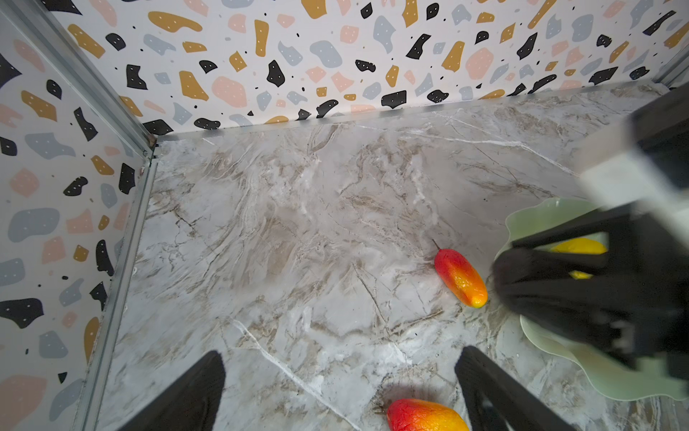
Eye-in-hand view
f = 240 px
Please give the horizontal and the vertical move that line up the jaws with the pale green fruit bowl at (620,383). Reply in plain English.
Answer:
Relative to where the gripper currently aims, the pale green fruit bowl lies 30.9 cm to the right and 17.4 cm down.
